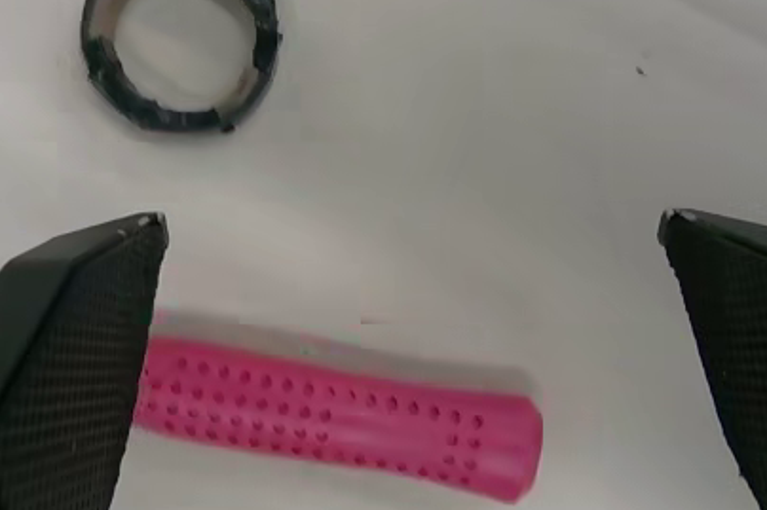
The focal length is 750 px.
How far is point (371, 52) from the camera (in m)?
0.170
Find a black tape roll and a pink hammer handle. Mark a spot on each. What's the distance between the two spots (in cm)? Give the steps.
Black tape roll: at (181, 36), depth: about 17.0 cm
Pink hammer handle: at (325, 410), depth: about 16.2 cm
Difference across the image: about 8.9 cm
Depth difference = 17.0 - 16.2 = 0.8 cm
Total distance = sqrt(difference across the image^2 + depth difference^2) = sqrt(8.9^2 + 0.8^2) = 8.9 cm
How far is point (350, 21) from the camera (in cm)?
17.0
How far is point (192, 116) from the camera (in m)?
0.167
